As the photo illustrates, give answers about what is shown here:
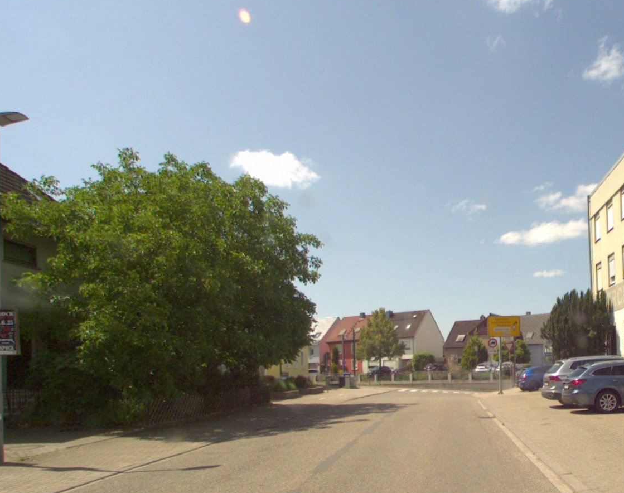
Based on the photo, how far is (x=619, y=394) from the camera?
43.3 ft

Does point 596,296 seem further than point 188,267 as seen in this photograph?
Yes

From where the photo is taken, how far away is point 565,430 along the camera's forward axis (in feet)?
34.2

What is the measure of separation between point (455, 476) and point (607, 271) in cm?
2465

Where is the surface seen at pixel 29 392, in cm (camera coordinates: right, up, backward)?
(-825, -456, -1882)

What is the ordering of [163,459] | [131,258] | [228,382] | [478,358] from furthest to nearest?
[478,358], [228,382], [131,258], [163,459]

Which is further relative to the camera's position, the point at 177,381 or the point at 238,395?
the point at 238,395

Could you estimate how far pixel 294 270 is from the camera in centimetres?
2640

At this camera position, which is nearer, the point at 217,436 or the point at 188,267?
the point at 217,436

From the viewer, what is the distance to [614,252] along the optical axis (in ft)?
85.4

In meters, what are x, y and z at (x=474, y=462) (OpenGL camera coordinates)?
(2.47, -3.28, -7.76)

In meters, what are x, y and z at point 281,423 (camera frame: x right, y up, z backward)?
(-1.00, -5.68, -17.95)

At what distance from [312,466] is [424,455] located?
6.12 ft

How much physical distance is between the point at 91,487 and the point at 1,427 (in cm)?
377

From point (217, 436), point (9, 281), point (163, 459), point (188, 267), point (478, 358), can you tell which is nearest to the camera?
point (163, 459)

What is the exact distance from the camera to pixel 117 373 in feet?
55.3

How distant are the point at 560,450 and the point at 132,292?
1196 cm

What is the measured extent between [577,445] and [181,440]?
32.5ft

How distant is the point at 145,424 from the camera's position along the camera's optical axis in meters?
16.7

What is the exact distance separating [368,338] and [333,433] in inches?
2220

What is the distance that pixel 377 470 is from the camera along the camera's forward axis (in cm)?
778

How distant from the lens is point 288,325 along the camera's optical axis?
74.8 feet

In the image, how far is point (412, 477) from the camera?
7.01m
